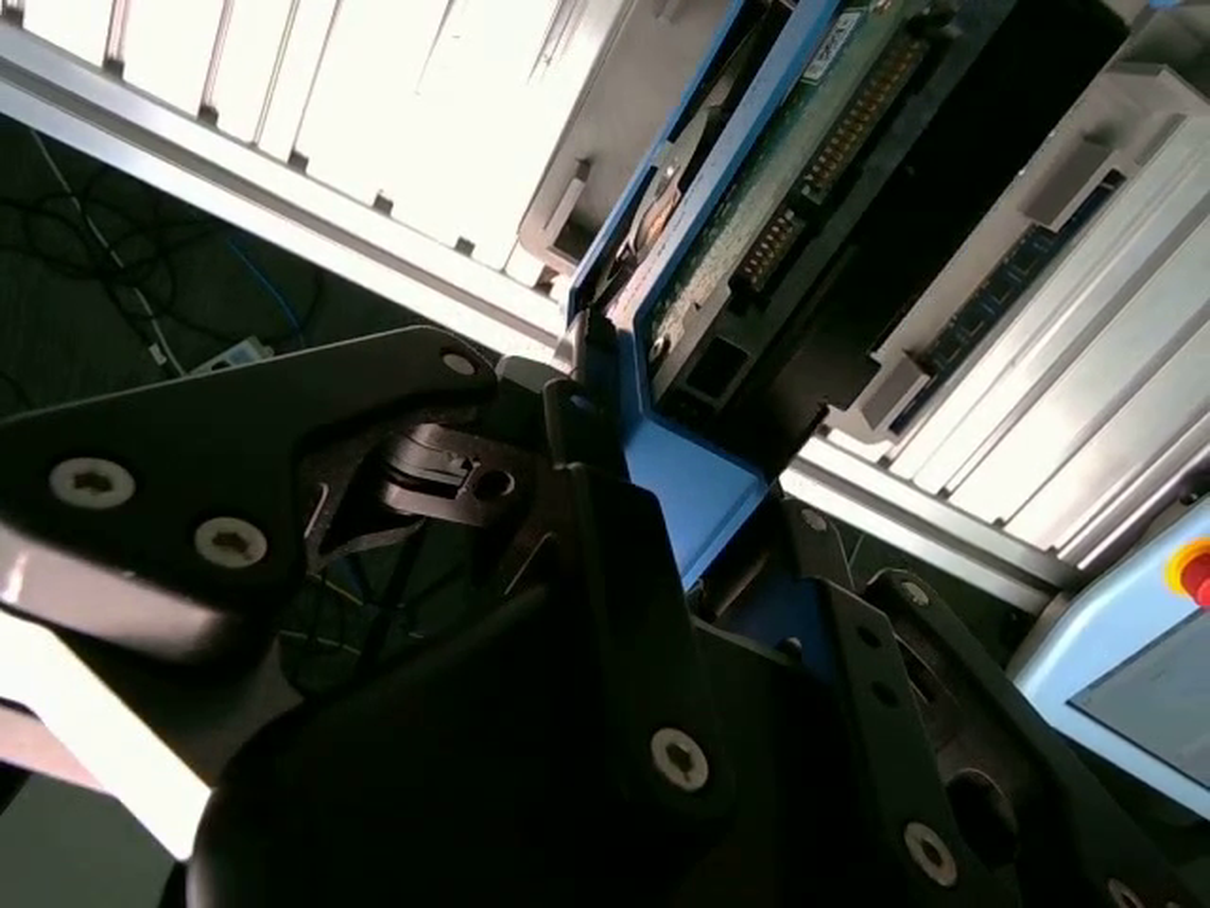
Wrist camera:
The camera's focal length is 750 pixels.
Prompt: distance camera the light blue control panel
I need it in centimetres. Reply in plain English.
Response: The light blue control panel sits about 41.6 cm away.

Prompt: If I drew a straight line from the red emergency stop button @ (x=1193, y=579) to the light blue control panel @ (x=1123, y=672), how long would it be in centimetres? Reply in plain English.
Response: roughly 7.7 cm

